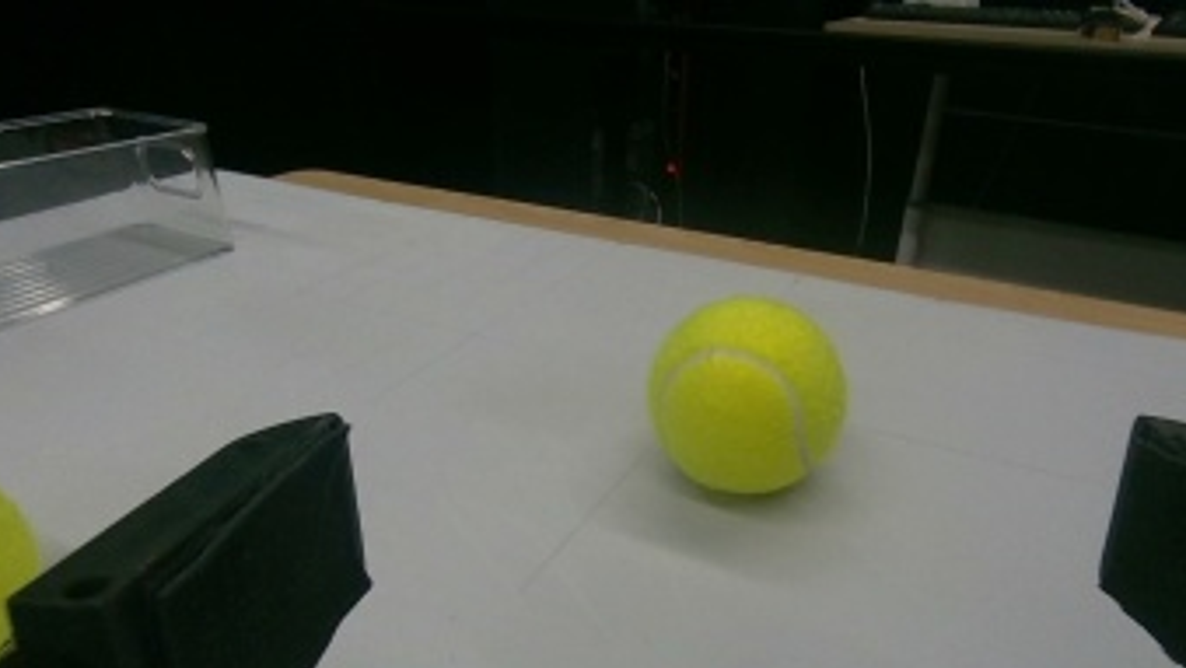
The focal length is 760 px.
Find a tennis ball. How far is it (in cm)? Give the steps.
Pixel: (746, 393)
Opposite edges: (652, 395), (844, 395)
Span in pixels = 844 − 652 = 192 px
Physical span ≈ 6.1 cm
Distance = focal length × physical span / span in pixels = 760 × 6.1 / 192 = 24.1 cm
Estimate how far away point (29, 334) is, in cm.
36.1
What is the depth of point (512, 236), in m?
0.490
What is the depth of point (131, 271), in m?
0.413
